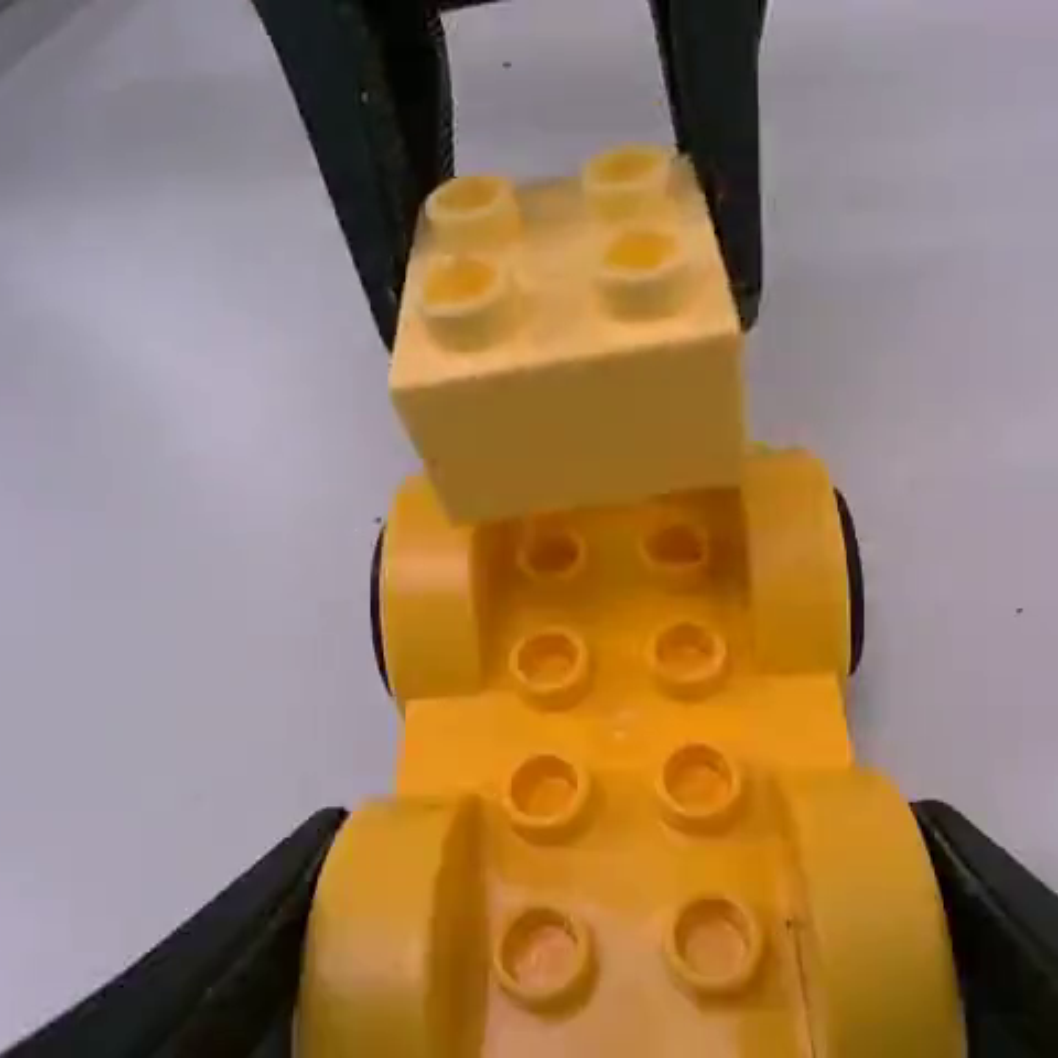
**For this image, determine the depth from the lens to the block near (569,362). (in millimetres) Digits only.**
77

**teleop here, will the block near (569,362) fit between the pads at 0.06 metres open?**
yes

